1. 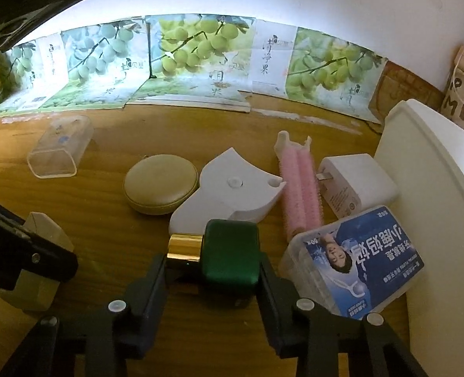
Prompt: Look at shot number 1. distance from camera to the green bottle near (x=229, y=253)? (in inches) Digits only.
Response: 4.0

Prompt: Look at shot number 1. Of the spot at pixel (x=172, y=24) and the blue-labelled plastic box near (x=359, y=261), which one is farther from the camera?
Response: spot at pixel (x=172, y=24)

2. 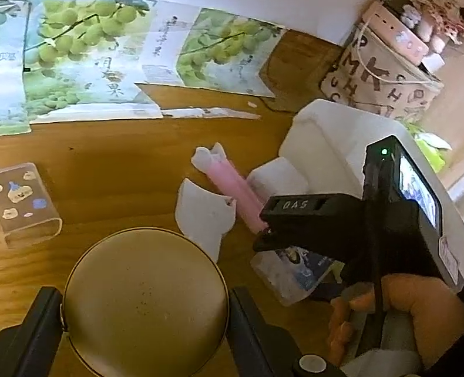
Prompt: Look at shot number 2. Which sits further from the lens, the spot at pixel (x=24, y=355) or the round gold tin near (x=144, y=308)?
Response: round gold tin near (x=144, y=308)

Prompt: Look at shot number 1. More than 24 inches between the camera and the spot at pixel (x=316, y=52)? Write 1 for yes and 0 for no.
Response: 0

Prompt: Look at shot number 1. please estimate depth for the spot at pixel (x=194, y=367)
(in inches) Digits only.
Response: 3.7

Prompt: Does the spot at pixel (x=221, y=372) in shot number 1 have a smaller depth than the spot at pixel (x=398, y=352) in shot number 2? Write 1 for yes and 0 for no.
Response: 1

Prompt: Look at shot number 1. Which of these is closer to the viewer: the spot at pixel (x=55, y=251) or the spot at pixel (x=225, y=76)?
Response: spot at pixel (x=55, y=251)

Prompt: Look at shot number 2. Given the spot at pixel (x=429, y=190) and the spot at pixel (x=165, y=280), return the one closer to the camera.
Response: spot at pixel (x=165, y=280)

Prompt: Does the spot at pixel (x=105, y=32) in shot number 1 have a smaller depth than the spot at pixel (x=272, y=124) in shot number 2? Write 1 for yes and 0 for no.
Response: 1

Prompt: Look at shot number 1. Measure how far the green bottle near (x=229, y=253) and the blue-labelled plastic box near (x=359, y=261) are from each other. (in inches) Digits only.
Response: 2.8

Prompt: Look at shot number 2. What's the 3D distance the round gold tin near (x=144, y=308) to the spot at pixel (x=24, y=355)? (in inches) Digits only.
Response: 1.5

